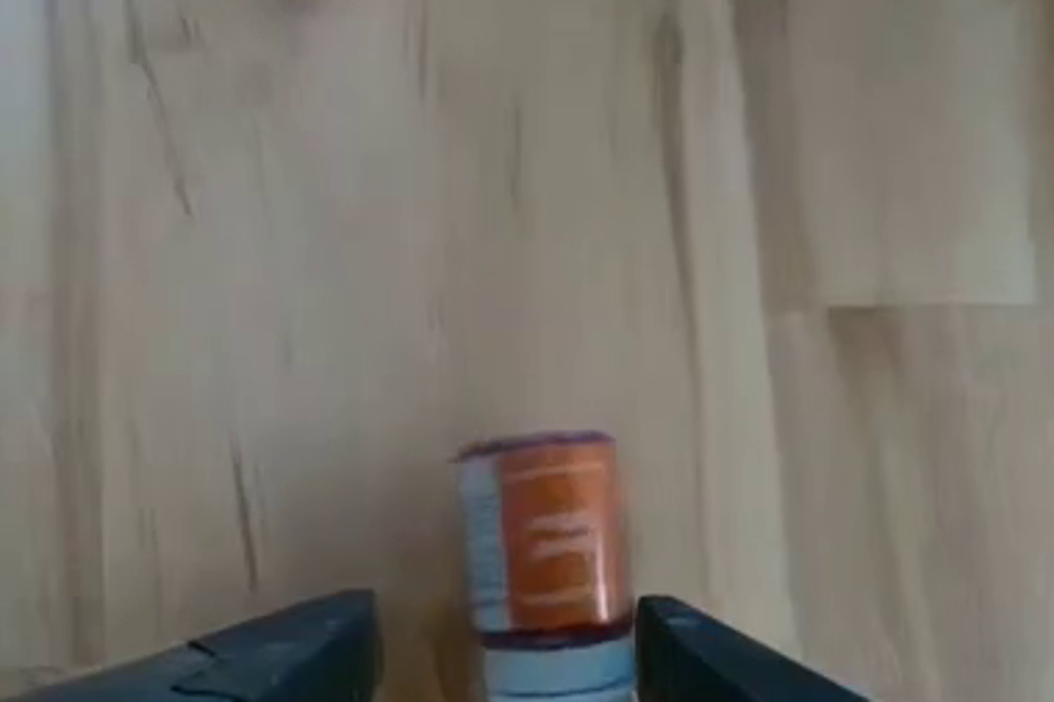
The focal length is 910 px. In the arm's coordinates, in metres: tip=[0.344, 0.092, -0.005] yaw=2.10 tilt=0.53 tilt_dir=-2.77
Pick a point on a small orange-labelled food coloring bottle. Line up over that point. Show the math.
Small orange-labelled food coloring bottle: pixel (542, 611)
Going straight down, the gripper lands at: (516, 635)
Error right in the image ≈ 0.002 m
Error up in the image ≈ 0.003 m
Image right, in the arm's axes = (cos(yaw), sin(yaw)) = (cos(2.10), sin(2.10)) = (-0.505, 0.863)
Image up, in the arm's axes = (-sin(yaw), cos(yaw)) = (-0.863, -0.505)
Move = error right × image right + error up × image up = 0.002 × (-0.505, 0.863) + 0.003 × (-0.863, -0.505) = (-0.004, 0.000) m
Target = tip + move = (0.344, 0.092) + (-0.004, 0.000) = (0.340, 0.092) m
Distance to move = √((-0.004)² + 0.000²) = 0.004 m
Already lined up (within 0.02 m)? 0.004 < 0.02, so yes
